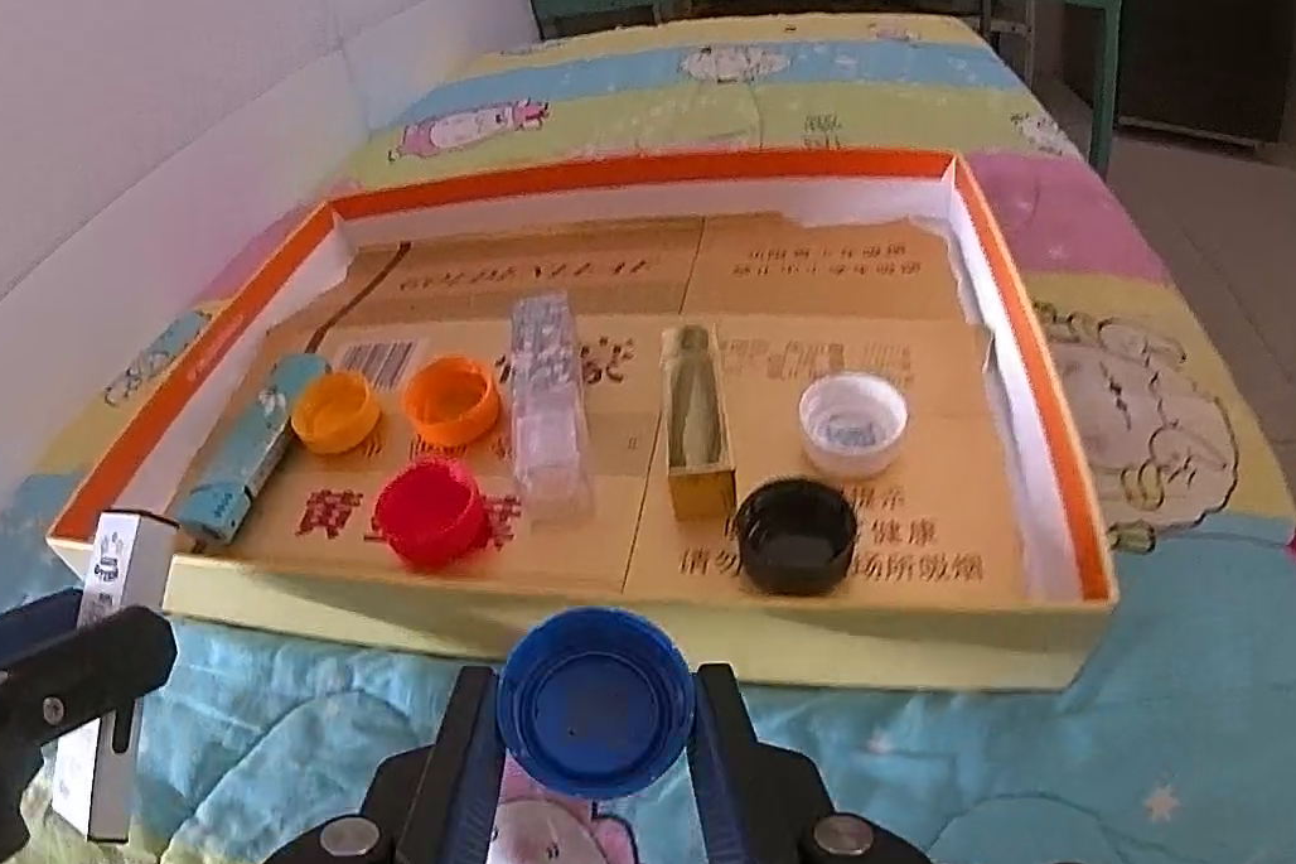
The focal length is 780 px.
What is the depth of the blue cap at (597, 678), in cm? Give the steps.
Real size: about 3.0 cm
Edges: (587, 799), (604, 607)
Apparent size = sqrt((604 - 587)^2 + (799 - 607)^2) = 193 px
Distance = focal length * real size / apparent size = 780 * 3.0 / 193 = 12.1 cm
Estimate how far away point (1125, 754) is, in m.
0.136
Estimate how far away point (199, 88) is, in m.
0.388
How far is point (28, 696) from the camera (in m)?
0.110
